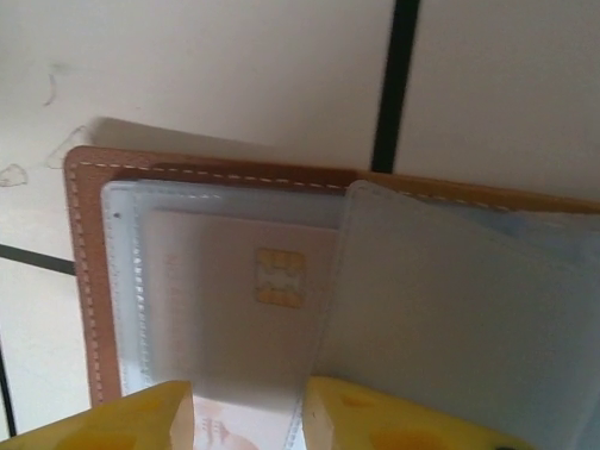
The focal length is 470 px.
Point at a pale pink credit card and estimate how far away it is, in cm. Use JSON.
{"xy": [218, 311], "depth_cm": 9.2}
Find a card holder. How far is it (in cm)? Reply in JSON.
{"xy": [87, 286], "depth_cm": 10.6}
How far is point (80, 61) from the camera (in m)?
0.09
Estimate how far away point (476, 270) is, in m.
0.07
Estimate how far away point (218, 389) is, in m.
0.10
